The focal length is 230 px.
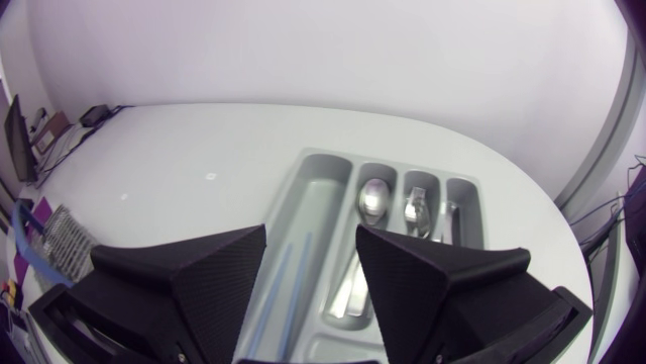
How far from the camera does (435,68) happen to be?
412 millimetres

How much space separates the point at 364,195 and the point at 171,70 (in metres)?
0.693

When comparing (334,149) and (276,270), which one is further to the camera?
(334,149)

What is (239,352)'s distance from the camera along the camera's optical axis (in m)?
0.197

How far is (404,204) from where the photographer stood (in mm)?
319

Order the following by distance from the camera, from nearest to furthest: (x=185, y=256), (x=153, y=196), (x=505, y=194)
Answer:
1. (x=185, y=256)
2. (x=505, y=194)
3. (x=153, y=196)

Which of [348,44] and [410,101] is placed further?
[410,101]

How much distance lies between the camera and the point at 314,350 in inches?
7.44

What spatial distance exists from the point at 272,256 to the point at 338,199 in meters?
0.134

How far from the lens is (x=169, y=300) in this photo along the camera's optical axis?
0.128 feet

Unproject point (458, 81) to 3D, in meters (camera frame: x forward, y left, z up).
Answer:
(0.412, -0.325, 0.200)

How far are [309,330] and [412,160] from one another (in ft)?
1.112

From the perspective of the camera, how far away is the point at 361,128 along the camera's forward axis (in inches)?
18.86

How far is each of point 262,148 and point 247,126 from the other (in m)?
0.096

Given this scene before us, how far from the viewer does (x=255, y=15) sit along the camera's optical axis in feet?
1.401

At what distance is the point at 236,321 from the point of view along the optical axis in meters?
0.078

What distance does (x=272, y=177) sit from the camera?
397 mm

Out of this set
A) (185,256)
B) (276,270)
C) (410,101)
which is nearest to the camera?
(185,256)

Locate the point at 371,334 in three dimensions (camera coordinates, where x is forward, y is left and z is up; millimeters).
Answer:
(181, -58, -162)

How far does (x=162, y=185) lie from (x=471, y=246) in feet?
1.821

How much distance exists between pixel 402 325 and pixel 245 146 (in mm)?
448

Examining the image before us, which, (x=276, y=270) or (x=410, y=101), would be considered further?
(x=410, y=101)

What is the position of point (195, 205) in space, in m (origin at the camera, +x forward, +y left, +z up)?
(0.361, 0.207, -0.062)
